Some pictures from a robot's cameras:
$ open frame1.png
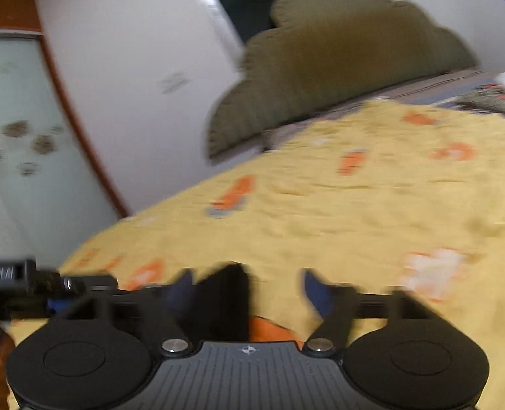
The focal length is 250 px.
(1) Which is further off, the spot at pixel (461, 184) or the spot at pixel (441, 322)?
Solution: spot at pixel (461, 184)
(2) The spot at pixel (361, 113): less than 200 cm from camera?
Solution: yes
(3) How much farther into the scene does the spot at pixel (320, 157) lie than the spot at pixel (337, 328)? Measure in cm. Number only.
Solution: 45.3
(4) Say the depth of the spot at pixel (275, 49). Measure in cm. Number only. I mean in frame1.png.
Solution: 115.9
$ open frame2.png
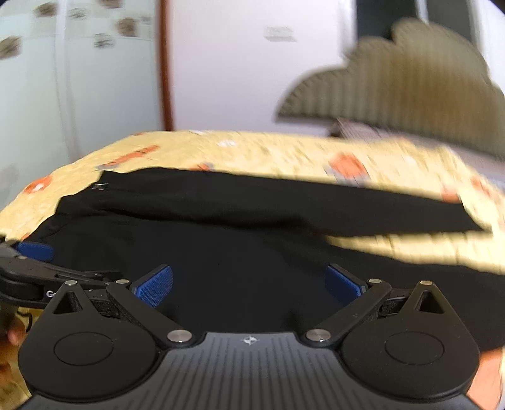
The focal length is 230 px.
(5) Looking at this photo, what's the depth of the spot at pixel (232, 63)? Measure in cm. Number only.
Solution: 119.3
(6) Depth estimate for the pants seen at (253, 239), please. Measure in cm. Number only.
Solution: 24.3
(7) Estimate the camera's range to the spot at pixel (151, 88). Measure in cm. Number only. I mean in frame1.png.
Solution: 129.1
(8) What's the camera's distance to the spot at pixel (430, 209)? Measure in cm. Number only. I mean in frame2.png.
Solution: 28.4
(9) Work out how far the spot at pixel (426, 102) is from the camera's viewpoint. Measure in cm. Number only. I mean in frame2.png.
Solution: 100.7
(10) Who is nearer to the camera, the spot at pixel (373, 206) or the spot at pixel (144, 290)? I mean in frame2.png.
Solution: spot at pixel (144, 290)
